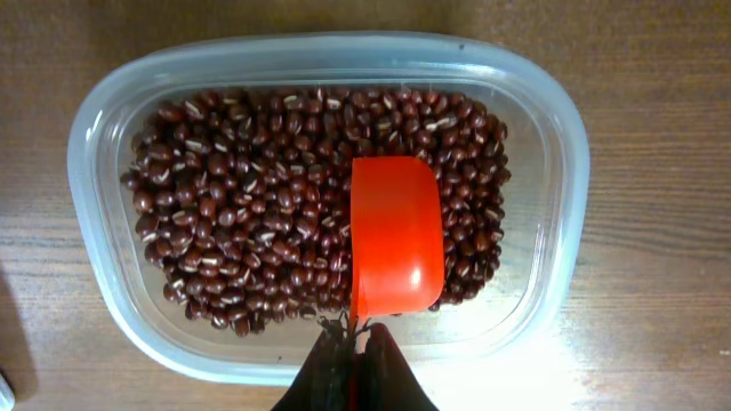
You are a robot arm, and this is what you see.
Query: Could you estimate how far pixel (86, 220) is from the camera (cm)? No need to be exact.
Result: Roughly 12 cm
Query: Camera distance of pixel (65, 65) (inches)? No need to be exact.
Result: Roughly 7 in
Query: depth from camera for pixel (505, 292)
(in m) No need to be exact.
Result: Roughly 0.21 m
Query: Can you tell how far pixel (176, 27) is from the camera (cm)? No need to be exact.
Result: Roughly 17 cm
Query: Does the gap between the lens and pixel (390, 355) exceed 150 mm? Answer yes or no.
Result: No
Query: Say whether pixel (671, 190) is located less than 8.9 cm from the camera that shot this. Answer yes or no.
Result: No
